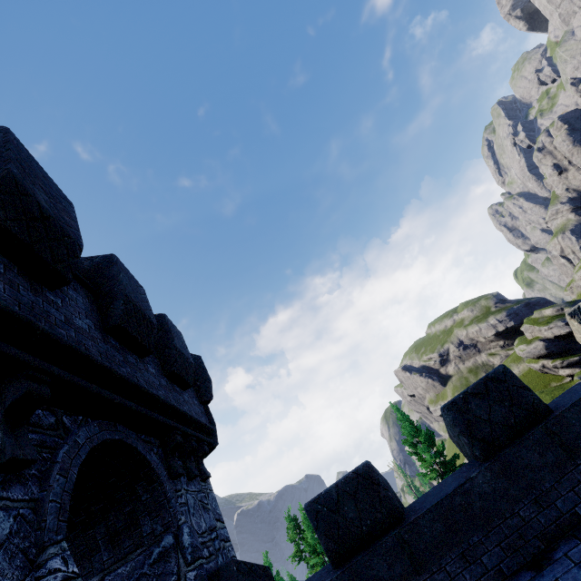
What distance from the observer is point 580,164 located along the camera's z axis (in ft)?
251

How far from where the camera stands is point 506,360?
62.2 m

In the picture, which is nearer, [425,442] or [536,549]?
[536,549]

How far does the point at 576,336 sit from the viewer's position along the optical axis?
5668 mm

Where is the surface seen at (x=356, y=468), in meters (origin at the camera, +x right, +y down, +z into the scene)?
(1.12, 3.03, 4.93)

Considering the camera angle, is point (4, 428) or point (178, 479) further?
point (178, 479)

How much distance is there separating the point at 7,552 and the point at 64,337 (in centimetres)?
214

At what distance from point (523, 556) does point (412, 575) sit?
4.78ft

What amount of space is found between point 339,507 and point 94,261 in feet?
21.0

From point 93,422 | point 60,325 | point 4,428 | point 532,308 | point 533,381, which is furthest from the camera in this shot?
point 532,308

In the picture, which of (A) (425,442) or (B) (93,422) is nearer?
(B) (93,422)

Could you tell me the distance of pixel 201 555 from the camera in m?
5.02

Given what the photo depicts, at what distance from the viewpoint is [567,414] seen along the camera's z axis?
432 centimetres

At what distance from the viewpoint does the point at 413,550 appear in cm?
412

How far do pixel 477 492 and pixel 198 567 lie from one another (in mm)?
4598

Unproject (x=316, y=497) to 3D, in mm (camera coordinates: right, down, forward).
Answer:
(437, 3506, 4910)

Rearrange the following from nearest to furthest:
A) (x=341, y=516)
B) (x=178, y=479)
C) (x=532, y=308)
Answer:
(x=341, y=516) → (x=178, y=479) → (x=532, y=308)

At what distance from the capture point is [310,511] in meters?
4.84

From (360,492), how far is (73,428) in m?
4.39

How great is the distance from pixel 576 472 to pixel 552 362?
56.2 m

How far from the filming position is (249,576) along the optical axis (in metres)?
4.98

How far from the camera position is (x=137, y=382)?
511cm

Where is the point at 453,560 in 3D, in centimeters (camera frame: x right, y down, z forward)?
(223, 370, 398)
